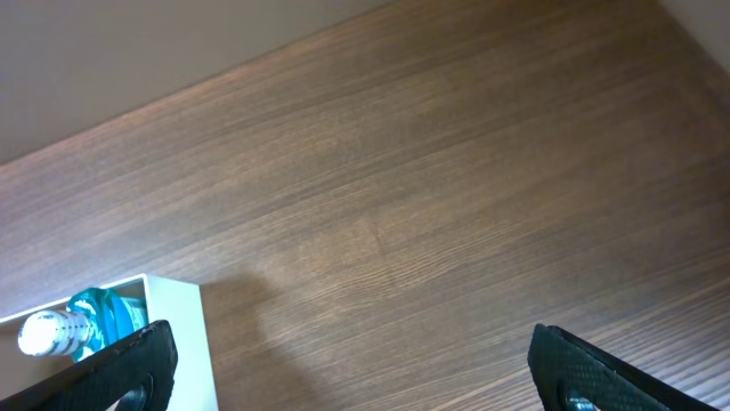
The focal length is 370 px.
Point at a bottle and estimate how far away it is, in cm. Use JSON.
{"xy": [103, 317], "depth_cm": 31.0}
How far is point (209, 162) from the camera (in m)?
0.496
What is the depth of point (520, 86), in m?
0.488
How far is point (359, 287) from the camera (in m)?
0.424
